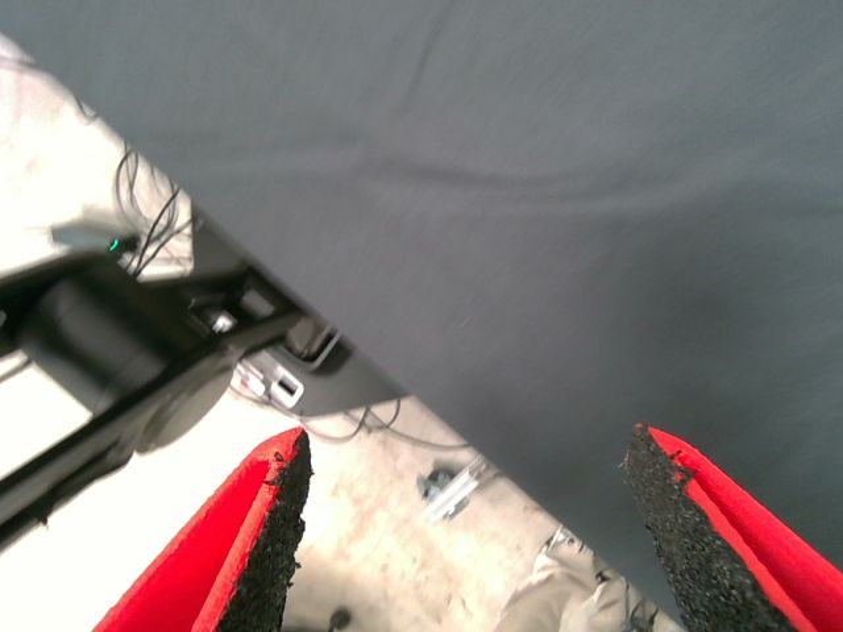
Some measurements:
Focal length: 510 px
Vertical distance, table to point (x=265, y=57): 0 cm
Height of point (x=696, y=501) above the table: 9 cm
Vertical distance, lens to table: 16 cm
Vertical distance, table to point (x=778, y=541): 10 cm
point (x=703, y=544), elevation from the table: 9 cm
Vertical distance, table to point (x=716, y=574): 10 cm
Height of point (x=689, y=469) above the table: 8 cm
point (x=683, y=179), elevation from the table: 0 cm
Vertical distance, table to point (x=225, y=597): 13 cm
